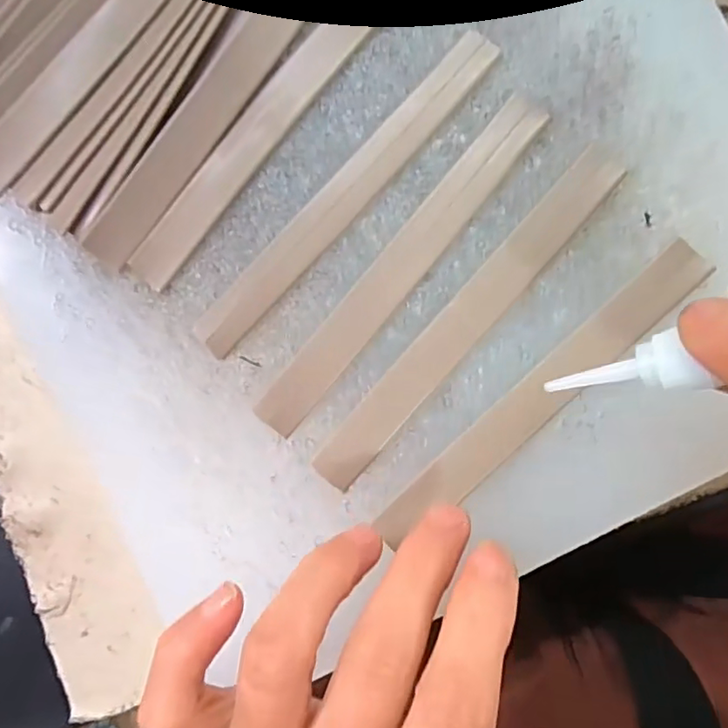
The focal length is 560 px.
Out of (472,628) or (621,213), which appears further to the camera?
(621,213)

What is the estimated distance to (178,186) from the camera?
190 millimetres

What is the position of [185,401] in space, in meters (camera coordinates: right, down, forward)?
(-0.060, 0.013, 0.191)

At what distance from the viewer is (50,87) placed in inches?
7.31

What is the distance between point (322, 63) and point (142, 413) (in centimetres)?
13.3

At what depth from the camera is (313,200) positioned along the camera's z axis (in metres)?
0.19

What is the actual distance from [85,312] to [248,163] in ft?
0.25

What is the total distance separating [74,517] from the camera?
0.21 meters

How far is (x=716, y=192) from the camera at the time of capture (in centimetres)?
18.1

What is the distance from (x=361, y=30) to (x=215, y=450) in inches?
5.90

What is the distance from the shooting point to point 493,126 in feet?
0.61

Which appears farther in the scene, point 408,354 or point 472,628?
point 408,354

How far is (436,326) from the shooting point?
0.603ft

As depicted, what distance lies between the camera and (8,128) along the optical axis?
185 millimetres

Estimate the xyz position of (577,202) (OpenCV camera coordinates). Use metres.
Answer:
(0.069, -0.052, 0.181)

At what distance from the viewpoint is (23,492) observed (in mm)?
214

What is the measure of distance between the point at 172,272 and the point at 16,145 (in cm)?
6.5

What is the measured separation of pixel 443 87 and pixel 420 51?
1.5cm

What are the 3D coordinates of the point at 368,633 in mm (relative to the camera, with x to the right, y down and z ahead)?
(1, 65, 136)

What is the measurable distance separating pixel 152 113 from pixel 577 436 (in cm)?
17.6
